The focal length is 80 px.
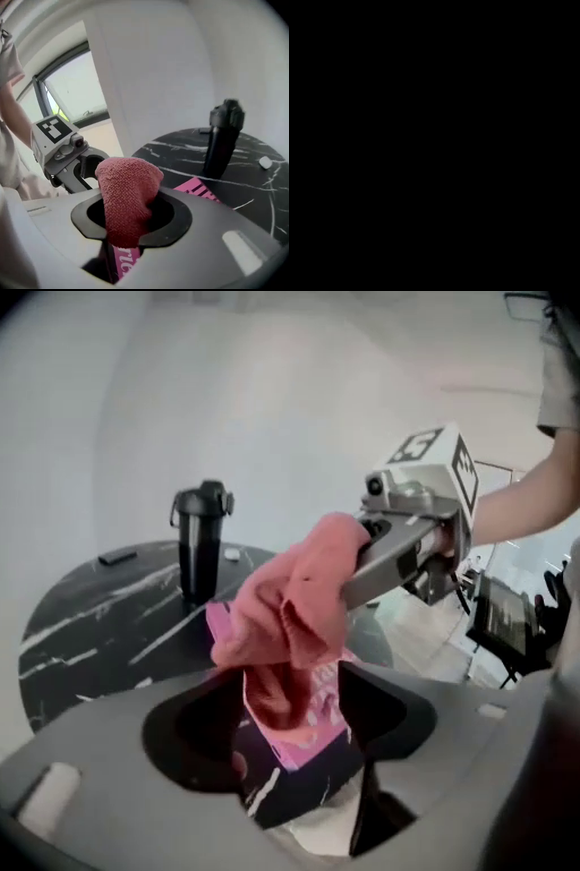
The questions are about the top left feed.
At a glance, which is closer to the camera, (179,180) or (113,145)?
(179,180)

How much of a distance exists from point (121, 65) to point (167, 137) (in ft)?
2.03

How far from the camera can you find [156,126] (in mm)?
717

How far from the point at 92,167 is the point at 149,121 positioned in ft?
1.95

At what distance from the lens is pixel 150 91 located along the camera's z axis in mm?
592

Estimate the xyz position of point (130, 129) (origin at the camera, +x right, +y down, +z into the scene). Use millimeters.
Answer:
(-116, -127, 706)

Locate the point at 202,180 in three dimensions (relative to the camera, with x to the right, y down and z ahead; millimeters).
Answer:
(181, 111, 236)

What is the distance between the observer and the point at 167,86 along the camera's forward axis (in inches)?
23.30

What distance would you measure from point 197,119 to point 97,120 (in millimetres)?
1090

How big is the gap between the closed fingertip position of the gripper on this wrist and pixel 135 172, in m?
0.05

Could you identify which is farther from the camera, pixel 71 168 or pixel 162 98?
pixel 162 98

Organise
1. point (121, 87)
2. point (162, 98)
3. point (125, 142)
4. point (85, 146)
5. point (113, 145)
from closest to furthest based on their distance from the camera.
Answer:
point (85, 146)
point (121, 87)
point (162, 98)
point (125, 142)
point (113, 145)

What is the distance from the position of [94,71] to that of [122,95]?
660mm

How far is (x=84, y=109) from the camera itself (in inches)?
38.86

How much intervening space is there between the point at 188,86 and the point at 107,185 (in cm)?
86.3

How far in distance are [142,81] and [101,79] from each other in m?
0.31

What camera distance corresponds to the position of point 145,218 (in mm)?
63

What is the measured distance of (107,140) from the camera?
1.05m

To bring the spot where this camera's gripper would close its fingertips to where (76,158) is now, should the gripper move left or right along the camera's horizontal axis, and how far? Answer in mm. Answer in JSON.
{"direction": "left", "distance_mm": 111}

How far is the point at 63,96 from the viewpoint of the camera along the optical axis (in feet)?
2.57

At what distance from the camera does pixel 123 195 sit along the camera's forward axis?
0.195 ft

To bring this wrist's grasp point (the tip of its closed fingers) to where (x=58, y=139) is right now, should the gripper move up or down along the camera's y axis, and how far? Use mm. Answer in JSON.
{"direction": "up", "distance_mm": 59}

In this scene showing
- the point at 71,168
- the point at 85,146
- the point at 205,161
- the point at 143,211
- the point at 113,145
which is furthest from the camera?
the point at 113,145

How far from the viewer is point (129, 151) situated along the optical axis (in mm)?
803

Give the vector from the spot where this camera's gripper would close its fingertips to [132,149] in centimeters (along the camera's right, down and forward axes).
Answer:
(-9.8, 0.0, 69.3)

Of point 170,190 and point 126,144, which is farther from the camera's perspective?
point 126,144

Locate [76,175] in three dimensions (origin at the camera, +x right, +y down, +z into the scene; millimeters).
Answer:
(-115, 54, 114)
